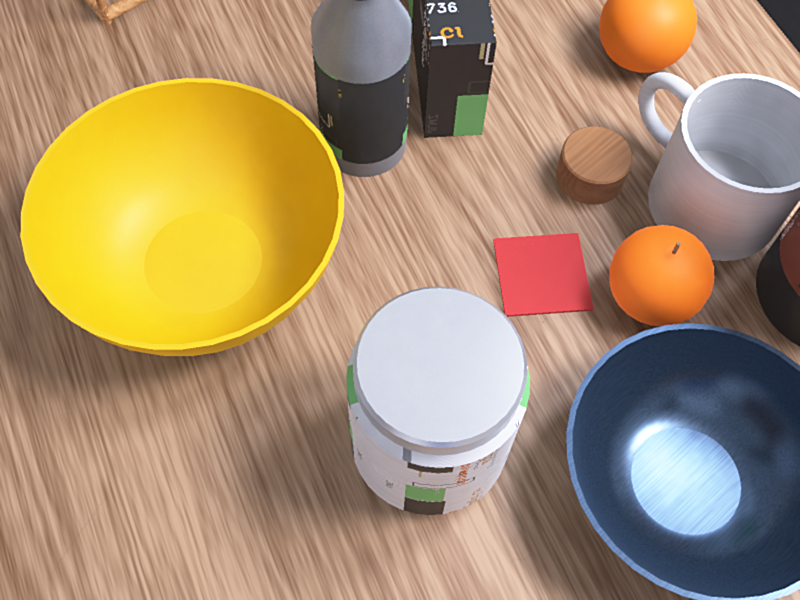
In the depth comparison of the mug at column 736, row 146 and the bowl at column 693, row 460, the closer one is the bowl.
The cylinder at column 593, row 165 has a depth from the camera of 600 millimetres.
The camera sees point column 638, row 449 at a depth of 538 millimetres.
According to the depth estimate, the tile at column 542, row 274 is 591 millimetres from the camera.
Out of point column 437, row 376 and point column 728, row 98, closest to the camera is point column 437, row 376.
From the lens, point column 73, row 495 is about 524 millimetres away.
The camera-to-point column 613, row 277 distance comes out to 557 millimetres.
